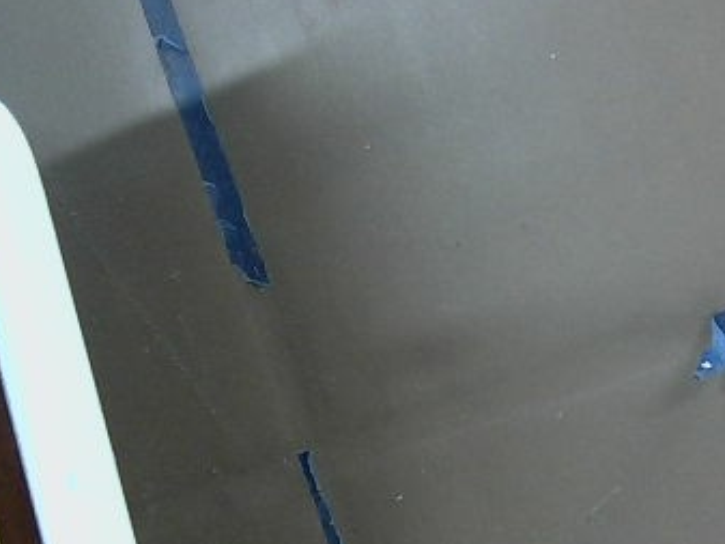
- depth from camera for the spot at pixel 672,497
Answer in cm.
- 26.5 centimeters
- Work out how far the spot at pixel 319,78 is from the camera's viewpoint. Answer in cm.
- 30.2 centimeters
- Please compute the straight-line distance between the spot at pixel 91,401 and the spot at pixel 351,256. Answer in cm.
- 15.1 centimeters
